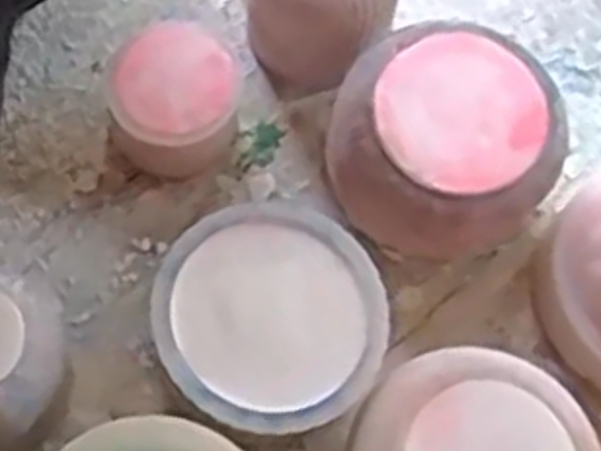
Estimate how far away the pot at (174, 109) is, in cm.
60.7
